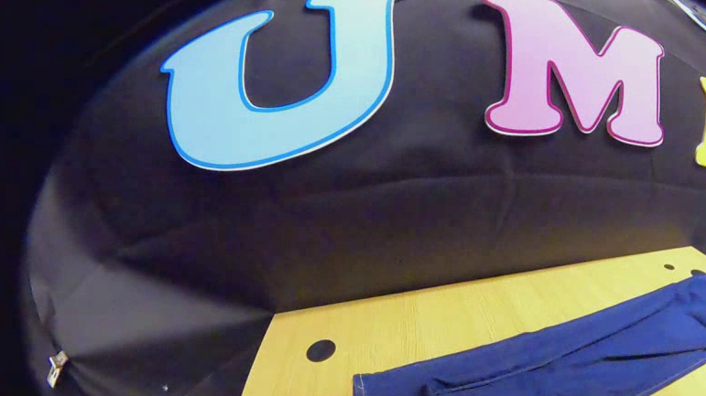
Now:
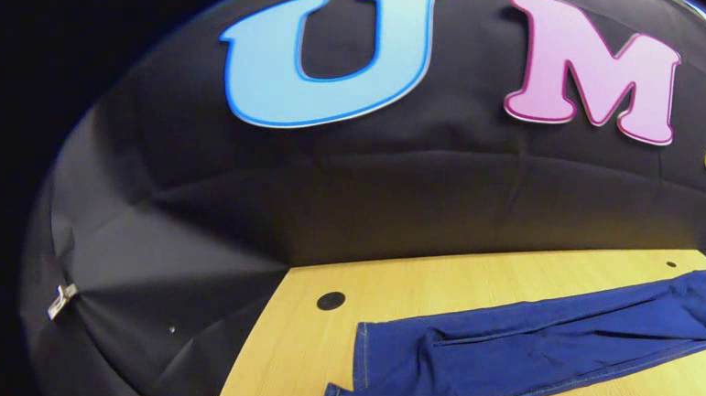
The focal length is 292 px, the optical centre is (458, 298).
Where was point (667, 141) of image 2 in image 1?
[657, 141]
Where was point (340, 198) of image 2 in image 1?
[314, 239]
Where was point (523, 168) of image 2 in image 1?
[510, 188]
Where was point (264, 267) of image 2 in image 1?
[246, 317]
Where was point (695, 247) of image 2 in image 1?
[689, 243]
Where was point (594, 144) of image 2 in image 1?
[584, 153]
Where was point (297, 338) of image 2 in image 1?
[292, 394]
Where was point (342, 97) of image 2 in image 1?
[298, 127]
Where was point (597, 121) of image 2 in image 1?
[586, 127]
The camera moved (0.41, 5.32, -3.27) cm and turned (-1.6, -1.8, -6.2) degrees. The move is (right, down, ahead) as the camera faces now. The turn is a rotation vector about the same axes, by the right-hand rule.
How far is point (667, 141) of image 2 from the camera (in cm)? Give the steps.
In image 1: (657, 141)
Lens distortion: too large to triangulate
Estimated depth: about 38.0 cm
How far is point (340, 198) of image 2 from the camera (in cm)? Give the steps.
In image 1: (314, 239)
Lens distortion: too large to triangulate
Estimated depth: about 41.9 cm
